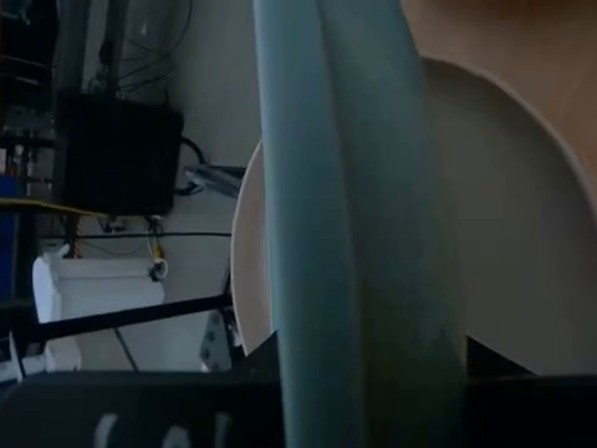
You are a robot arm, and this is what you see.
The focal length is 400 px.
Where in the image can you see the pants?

No pants in this image.

Kindly provide the distance between point <393, 128> and the cream plate at <530, 237>. In m, please.

~0.08 m.

Point <35, 36> is how far from point <217, 153> in m?

~1.25 m.

Checking: how far is point <34, 117> from my camera right now in m?

~2.43 m.

